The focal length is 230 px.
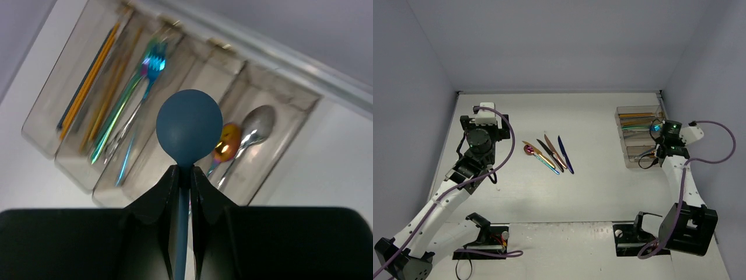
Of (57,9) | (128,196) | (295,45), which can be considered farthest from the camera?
(57,9)

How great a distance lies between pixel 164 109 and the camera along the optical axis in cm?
14.0

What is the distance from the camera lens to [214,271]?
0.060 metres

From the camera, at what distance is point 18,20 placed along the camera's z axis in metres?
0.418

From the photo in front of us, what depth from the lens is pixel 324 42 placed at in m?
0.269

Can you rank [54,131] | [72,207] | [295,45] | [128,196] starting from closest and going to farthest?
[295,45]
[128,196]
[72,207]
[54,131]

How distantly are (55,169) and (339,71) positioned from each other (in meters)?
0.434

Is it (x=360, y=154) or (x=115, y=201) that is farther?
(x=115, y=201)

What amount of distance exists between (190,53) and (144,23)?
3.16 inches

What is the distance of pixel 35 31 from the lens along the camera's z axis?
1.416 feet

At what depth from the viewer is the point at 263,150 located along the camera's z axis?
0.902 ft

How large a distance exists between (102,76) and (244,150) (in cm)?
24.8

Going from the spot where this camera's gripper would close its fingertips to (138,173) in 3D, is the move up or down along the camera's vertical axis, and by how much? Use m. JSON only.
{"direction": "down", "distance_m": 0.027}

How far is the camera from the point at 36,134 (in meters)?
0.399

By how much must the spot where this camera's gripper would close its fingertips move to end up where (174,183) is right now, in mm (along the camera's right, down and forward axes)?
(-5, 1, -35)

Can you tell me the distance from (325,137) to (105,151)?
0.294 meters

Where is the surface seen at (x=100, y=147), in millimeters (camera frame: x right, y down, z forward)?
(-127, 13, 351)

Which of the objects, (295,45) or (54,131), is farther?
(54,131)

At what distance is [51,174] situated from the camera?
37.9 cm

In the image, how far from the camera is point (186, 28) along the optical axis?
330 millimetres

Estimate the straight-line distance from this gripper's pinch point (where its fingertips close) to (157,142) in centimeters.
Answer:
17.8

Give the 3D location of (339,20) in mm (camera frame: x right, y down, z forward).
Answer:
(178, -136, 261)

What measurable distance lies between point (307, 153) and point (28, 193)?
1.429ft

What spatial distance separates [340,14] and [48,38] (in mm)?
454

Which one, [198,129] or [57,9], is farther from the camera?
[57,9]

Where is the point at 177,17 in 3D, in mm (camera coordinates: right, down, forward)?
(-10, -183, 343)

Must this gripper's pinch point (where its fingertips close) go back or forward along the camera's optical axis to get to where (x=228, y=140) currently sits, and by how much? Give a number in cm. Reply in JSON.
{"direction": "forward", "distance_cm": 12.2}
